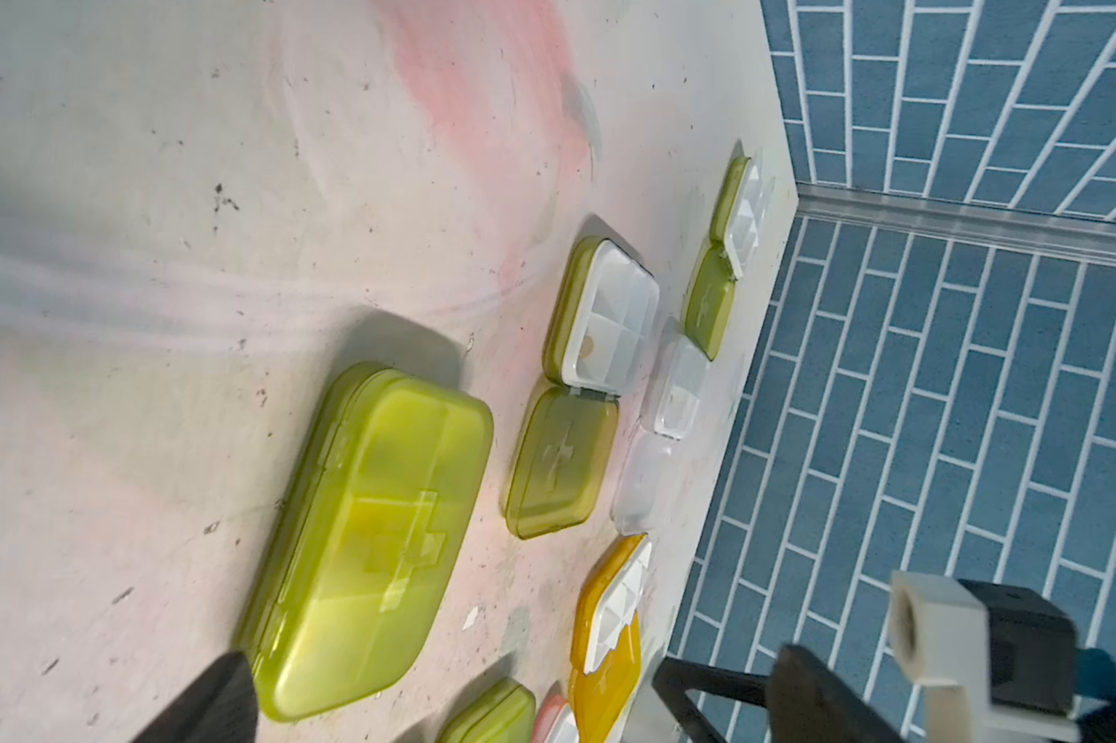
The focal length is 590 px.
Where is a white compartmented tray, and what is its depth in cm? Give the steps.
Position in the image: (604, 345)
Edge pixels: (591, 388), (633, 260)
Span in the image = √((633 - 591)² + (388 - 260)²) = 135 px
Actual span ≈ 6.4 cm
Depth = focal length · actual span / span in the image = 590 · 6.4 / 135 = 28.0 cm
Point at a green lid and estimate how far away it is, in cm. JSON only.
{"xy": [368, 533], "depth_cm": 17.9}
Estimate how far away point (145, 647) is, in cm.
14.7
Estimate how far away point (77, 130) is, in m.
0.111
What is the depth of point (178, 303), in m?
0.134
